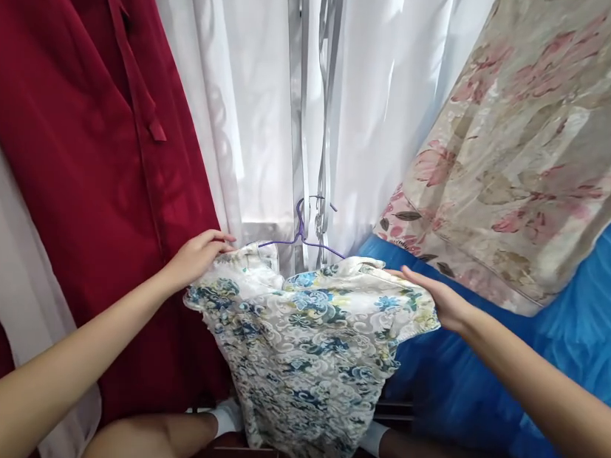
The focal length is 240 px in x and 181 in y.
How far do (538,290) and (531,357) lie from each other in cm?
11.1

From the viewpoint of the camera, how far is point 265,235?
74.2cm

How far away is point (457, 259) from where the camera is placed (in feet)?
1.346

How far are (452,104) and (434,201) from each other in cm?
24.5

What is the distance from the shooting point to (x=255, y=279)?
381mm

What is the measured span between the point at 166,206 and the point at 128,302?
0.259 metres

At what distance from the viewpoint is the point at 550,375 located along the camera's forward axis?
237 millimetres

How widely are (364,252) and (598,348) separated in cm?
40.6

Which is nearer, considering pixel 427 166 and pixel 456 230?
pixel 456 230

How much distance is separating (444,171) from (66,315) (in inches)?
29.82

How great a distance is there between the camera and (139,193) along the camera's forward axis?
1.328 feet

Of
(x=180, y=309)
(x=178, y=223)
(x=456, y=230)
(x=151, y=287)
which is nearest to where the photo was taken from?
(x=151, y=287)

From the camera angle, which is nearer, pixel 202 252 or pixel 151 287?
pixel 151 287

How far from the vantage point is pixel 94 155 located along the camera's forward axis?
33.6 cm

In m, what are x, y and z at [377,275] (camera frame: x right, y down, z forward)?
(0.105, 0.091, 0.337)

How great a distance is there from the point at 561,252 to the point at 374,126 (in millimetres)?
489

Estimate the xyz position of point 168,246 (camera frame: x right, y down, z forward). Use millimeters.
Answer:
(-269, 46, 463)

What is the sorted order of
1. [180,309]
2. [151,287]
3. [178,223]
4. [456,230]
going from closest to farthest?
[151,287] < [456,230] < [178,223] < [180,309]

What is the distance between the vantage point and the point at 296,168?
0.438 m

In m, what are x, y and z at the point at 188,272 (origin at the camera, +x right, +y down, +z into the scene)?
(-0.155, 0.077, 0.310)

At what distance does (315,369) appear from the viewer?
395 mm

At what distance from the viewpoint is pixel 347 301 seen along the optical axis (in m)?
0.341

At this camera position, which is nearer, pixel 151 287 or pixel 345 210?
pixel 151 287
